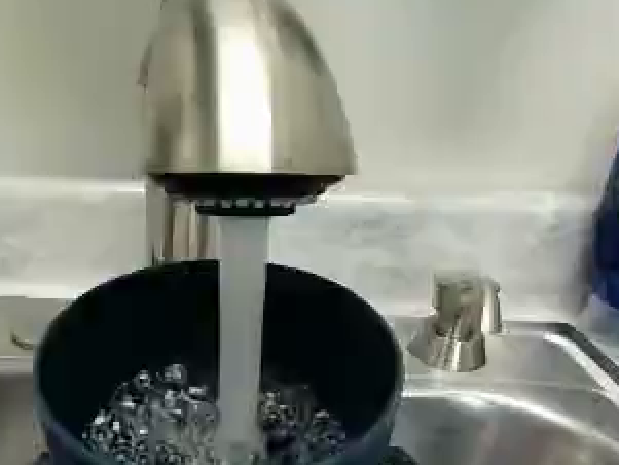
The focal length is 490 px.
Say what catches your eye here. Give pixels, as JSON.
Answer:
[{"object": "faucet", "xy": [251, 87]}]

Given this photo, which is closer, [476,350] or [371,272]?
[476,350]

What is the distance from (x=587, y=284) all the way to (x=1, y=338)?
47.1 centimetres

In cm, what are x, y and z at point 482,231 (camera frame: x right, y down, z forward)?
(13.5, 0.3, 43.4)

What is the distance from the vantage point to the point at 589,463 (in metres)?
0.301

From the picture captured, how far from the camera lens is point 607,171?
45.8 centimetres

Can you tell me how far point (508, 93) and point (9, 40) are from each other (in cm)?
38.0

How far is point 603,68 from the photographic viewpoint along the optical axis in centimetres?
43.4

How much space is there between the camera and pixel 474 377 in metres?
0.349

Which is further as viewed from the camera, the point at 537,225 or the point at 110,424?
the point at 537,225

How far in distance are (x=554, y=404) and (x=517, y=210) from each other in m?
0.161

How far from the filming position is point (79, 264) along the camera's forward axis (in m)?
0.405

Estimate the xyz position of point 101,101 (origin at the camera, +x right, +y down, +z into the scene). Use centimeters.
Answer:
(-16.5, -10.3, 39.8)

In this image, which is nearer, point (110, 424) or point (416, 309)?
point (110, 424)

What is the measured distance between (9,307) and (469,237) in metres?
0.382

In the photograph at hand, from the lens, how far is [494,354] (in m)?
0.380

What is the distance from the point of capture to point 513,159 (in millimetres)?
448

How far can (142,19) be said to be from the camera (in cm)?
38.6
